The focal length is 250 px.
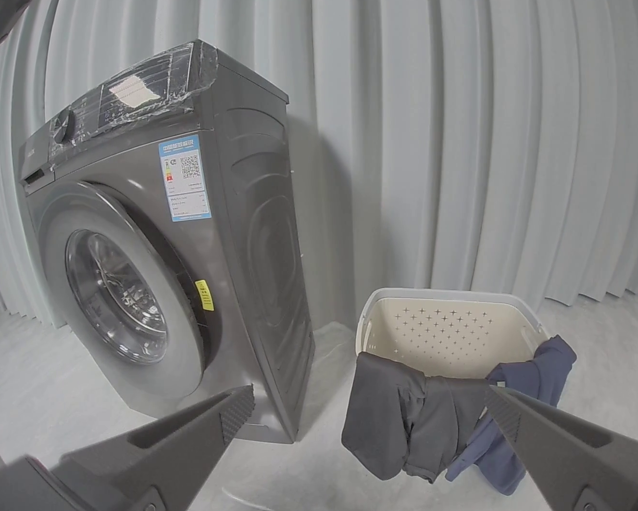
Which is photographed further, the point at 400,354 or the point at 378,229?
the point at 378,229

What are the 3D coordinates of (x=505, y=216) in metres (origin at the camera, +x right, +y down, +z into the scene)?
(0.665, -0.147, 0.744)

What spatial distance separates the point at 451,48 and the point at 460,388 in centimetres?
94.7

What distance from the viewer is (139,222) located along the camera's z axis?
349mm

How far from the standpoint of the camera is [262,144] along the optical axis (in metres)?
0.469

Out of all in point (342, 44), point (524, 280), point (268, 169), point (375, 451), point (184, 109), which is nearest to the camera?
point (184, 109)

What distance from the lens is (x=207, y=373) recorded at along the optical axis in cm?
46.3

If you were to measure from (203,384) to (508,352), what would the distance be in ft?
2.313

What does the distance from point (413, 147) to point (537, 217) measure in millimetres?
579

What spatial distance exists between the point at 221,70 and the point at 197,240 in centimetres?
24.2

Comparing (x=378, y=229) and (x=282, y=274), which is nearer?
(x=282, y=274)

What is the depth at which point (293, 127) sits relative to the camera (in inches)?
28.52

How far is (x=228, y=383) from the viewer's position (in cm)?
46.6

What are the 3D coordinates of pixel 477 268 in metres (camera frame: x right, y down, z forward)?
(0.632, 0.049, 0.878)

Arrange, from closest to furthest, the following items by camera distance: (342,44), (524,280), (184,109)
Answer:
(184,109)
(342,44)
(524,280)

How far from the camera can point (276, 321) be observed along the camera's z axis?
52.4cm

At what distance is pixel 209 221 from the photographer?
33.2 cm

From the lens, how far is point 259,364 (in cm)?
43.5

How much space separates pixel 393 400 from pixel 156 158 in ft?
1.597

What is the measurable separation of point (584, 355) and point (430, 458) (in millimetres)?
808

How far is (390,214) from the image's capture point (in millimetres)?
852

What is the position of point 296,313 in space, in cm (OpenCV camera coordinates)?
(-6.3, 15.5, 67.2)

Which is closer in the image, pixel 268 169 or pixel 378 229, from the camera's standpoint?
pixel 268 169
